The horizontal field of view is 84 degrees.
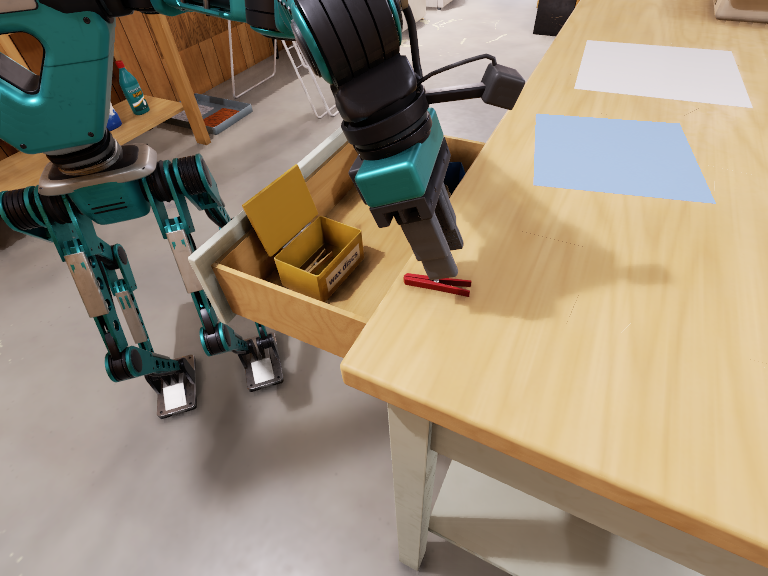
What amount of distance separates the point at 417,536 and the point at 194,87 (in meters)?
3.225

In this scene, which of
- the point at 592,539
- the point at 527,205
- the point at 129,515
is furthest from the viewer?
the point at 129,515

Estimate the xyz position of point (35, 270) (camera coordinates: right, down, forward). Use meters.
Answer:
(-1.504, -0.075, 1.823)

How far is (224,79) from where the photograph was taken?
3206mm

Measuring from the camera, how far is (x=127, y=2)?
0.638 meters

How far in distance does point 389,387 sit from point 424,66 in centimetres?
339.9

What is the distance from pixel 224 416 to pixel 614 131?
4.125ft

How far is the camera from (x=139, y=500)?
3.793 ft

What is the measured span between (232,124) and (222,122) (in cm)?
8.5

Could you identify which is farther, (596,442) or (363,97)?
(596,442)

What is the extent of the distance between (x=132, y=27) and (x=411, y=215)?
9.891ft

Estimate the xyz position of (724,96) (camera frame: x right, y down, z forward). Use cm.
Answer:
(58.9, -33.1, 73.1)

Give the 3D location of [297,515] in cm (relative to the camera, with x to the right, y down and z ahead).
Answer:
(-22.8, 59.9, 111.3)

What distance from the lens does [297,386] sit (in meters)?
1.378

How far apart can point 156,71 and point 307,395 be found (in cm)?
251.5

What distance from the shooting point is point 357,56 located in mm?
276

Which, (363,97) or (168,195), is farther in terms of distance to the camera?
(168,195)

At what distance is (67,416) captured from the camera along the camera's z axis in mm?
1340

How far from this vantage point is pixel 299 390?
1.368 meters

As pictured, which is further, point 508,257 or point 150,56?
point 150,56

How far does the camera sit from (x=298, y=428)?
4.196ft

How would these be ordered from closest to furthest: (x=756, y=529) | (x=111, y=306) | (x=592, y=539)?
(x=756, y=529) < (x=592, y=539) < (x=111, y=306)

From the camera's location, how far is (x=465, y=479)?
37.28 inches
